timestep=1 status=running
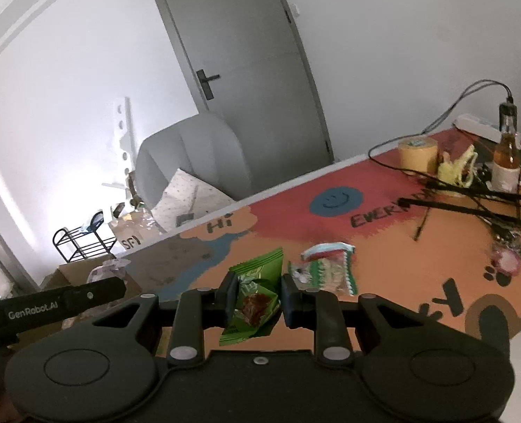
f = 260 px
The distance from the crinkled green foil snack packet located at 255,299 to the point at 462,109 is 0.885 m.
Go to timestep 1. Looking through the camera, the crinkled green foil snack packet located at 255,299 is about 0.123 m away.
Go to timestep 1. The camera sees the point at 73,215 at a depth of 1.869 m.
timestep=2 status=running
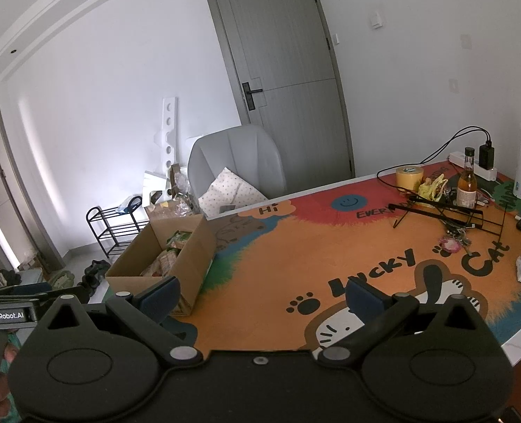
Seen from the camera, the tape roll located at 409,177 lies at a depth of 0.600 m.
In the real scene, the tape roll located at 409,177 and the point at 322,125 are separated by 1.613 m, point to point.
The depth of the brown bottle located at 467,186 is 0.455 m.
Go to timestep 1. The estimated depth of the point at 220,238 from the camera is 0.463 m.
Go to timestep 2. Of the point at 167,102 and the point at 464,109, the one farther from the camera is the point at 167,102.
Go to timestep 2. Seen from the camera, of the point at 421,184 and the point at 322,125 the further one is the point at 322,125.
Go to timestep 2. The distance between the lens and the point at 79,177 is 2.105 m.
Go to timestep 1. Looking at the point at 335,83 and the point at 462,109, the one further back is the point at 335,83.
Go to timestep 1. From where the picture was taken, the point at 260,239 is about 0.418 m away.
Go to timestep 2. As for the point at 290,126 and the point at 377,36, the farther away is the point at 290,126.
